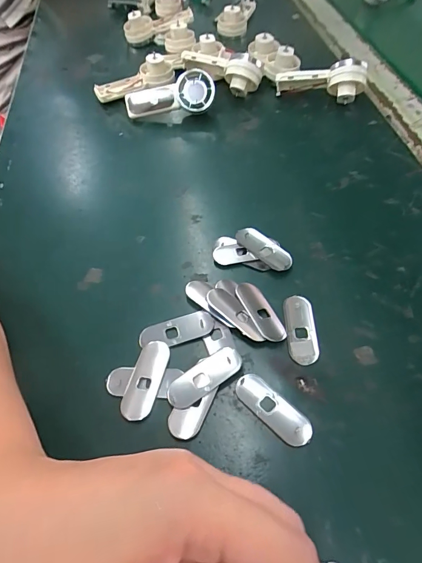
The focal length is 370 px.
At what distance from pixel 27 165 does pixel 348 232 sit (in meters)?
0.309

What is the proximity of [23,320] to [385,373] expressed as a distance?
9.68 inches

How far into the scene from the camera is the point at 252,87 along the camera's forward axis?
1.357 ft

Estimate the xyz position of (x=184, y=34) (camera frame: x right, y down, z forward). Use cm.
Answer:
(-3.3, -31.0, 46.7)

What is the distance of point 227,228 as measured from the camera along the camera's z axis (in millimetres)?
304

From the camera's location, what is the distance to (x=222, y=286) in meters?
0.266

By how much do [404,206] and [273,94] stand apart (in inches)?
8.07

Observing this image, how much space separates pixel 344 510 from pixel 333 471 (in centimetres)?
1.8

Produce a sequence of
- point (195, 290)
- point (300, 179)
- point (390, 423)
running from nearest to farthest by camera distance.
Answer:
1. point (390, 423)
2. point (195, 290)
3. point (300, 179)

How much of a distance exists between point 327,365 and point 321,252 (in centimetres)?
9.2

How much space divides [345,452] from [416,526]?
0.143 feet

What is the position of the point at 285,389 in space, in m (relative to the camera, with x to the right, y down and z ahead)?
(0.045, 0.066, 0.226)

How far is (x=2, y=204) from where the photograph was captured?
33.4 cm

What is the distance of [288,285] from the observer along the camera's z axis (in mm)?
271

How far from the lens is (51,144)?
1.280 feet

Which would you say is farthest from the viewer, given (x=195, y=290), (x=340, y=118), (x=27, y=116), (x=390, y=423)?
(x=27, y=116)

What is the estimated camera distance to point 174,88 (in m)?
0.389

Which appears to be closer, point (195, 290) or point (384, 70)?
point (195, 290)

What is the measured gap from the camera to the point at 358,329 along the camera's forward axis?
0.809ft

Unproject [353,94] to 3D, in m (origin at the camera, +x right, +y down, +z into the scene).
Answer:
(0.148, -0.195, 0.386)

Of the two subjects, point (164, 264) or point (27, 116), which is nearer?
point (164, 264)

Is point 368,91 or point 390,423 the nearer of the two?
point 390,423

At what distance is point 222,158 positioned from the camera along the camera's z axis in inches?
14.29
